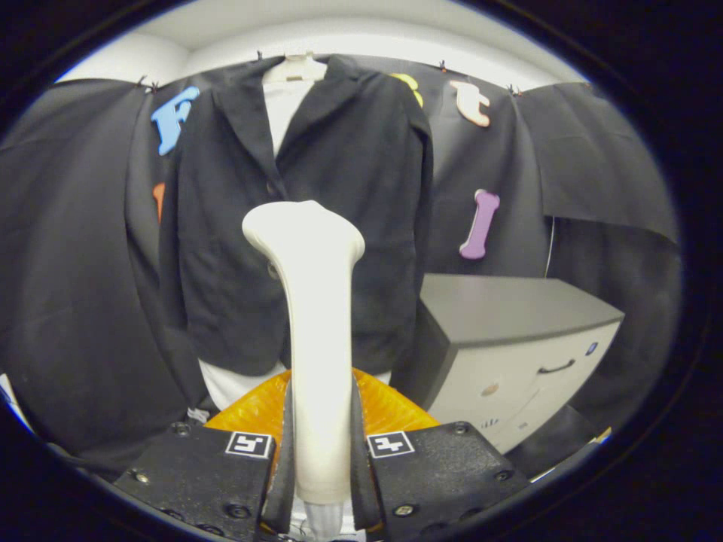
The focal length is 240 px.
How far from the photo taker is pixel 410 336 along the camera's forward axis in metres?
0.351

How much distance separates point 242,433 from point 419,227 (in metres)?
0.340

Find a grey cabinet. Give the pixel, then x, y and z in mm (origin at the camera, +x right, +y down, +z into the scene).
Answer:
[514,354], at (235, 137, 286)

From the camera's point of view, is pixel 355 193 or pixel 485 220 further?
pixel 485 220

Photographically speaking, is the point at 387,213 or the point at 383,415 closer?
the point at 383,415

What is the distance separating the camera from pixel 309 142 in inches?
11.09

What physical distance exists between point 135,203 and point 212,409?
1.313 m

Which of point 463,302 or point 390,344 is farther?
point 463,302

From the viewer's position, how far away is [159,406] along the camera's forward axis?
2.139 ft

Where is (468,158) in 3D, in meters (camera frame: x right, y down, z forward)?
(0.438, -0.497, 0.781)

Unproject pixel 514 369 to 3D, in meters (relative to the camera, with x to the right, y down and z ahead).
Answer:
(0.254, 0.176, 0.297)

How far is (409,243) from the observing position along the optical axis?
12.68 inches

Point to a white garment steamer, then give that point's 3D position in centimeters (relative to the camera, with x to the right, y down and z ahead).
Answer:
(311, 301), at (-2.6, 1.9, 12.6)

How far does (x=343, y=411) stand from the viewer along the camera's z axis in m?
0.096

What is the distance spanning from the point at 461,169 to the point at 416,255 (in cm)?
68.8

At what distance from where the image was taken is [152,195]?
0.642 meters

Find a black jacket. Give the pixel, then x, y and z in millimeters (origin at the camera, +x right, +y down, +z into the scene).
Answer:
(229,248), at (-182, -37, 301)

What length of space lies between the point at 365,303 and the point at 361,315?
0.068 feet

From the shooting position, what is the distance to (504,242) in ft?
2.919

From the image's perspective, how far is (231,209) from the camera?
0.294 meters

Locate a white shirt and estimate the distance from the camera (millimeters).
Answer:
(283, 105), 277 millimeters

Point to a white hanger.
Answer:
(294, 69)
